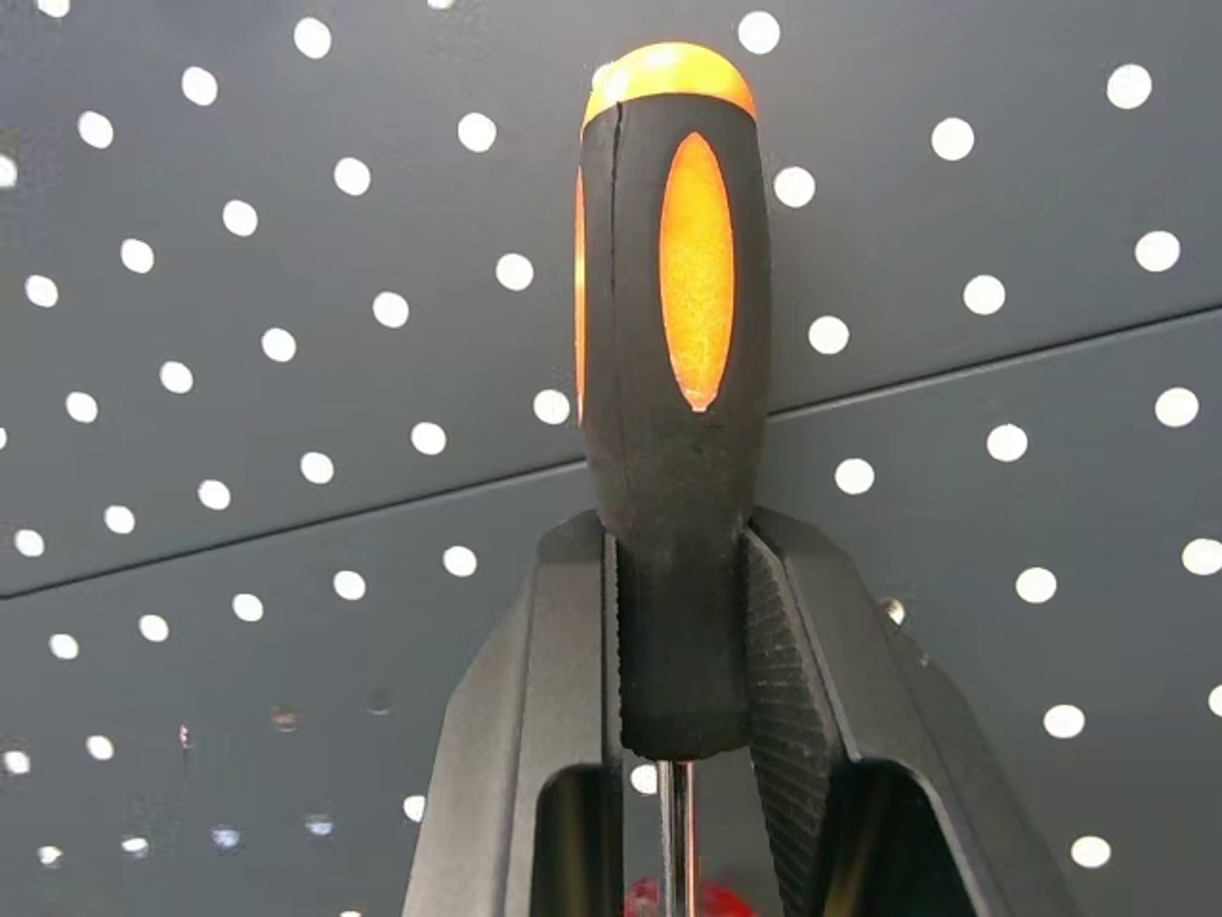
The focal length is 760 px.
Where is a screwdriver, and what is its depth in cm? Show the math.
Location: (673, 363)
Opposite edges: (594, 480), (753, 480)
Size in the image = 753 - 594 = 159 px
Actual size ≈ 1.8 cm
Distance from the camera = focal length × actual size / size in the image = 760 × 1.8 / 159 = 8.6 cm
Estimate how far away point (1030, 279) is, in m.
0.12
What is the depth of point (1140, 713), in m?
0.12
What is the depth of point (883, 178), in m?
0.12
